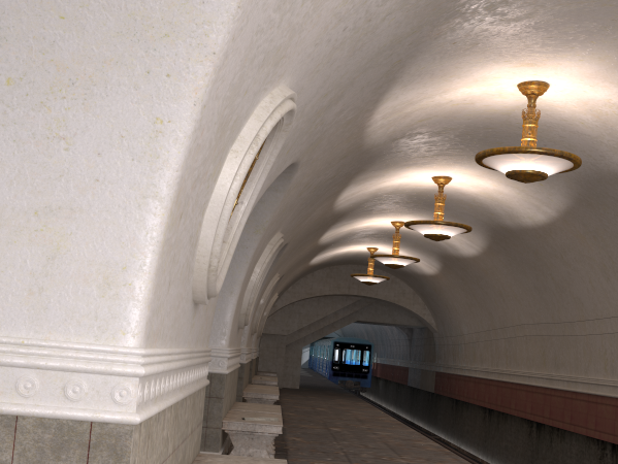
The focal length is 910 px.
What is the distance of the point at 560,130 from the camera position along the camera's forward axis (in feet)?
33.3

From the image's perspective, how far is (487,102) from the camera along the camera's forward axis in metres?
9.53

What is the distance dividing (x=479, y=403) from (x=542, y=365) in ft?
17.1

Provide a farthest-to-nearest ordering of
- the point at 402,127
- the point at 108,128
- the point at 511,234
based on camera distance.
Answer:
the point at 511,234
the point at 402,127
the point at 108,128

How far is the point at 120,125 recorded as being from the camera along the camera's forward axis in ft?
10.3

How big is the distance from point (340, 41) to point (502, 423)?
16.3 meters

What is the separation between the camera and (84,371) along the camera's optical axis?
3.12m

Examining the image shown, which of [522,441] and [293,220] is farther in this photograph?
[522,441]

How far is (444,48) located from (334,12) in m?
2.86

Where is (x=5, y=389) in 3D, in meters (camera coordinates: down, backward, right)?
(0.53, -3.11, -1.03)

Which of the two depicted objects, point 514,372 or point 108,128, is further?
point 514,372

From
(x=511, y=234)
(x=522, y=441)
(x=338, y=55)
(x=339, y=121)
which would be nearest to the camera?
(x=338, y=55)

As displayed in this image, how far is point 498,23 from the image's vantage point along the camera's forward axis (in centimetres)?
704

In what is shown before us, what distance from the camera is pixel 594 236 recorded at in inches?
498

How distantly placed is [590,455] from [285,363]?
16383 mm

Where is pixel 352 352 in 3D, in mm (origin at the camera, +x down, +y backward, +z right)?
(5983, -45211, 2160)

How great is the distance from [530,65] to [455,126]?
7.35ft

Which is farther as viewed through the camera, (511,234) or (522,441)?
(522,441)

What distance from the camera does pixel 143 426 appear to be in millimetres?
3360

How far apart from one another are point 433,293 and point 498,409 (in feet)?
19.3

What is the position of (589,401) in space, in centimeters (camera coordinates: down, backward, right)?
(273, -1446, 452)

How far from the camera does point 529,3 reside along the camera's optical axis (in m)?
6.72

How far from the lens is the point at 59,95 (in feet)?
10.3
